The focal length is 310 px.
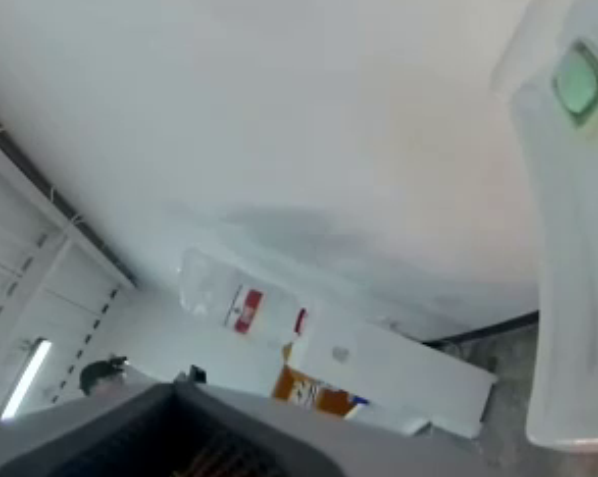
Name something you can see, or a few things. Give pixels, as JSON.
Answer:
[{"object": "soap dish", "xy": [580, 84]}]

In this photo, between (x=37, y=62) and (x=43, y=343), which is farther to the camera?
(x=43, y=343)

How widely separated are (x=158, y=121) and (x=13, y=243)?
1842 millimetres

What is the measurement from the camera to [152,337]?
140.18 inches

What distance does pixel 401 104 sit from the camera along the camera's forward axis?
2.027ft

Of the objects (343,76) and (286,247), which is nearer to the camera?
(343,76)

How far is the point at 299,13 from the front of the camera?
490 mm

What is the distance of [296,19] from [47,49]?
749 mm

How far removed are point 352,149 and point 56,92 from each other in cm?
100.0

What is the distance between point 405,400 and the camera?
3.912 feet

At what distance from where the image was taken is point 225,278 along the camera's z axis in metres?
1.267

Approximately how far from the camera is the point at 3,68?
69.4 centimetres

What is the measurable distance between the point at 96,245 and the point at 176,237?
4.750 feet

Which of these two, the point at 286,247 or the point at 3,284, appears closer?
the point at 286,247

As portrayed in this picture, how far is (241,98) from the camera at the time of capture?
2.299ft

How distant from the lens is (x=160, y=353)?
3.506 m

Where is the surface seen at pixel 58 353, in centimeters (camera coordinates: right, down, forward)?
(-266.2, 142.7, 270.6)

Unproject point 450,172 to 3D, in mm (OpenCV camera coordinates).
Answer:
(352, -145, 734)
